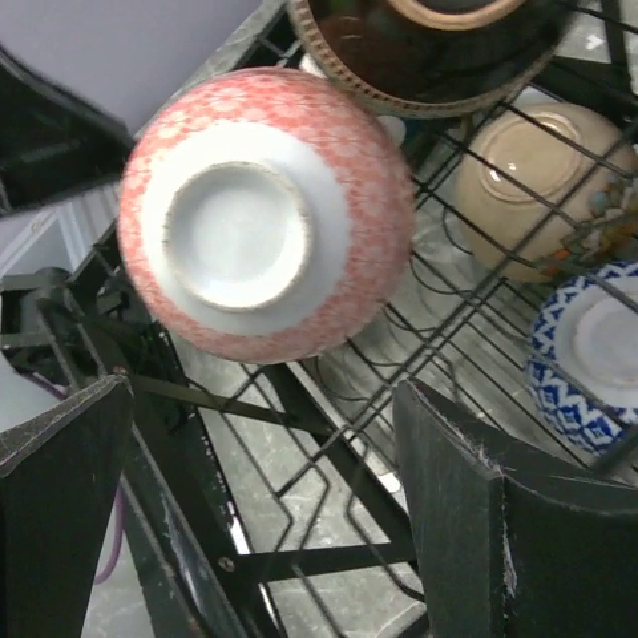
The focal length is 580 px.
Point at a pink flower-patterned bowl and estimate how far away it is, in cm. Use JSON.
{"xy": [267, 215], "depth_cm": 17.9}
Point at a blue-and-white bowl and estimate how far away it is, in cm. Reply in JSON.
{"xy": [608, 348], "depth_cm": 29.2}
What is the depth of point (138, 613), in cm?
50.3
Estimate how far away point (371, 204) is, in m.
0.190
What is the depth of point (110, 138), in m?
0.287
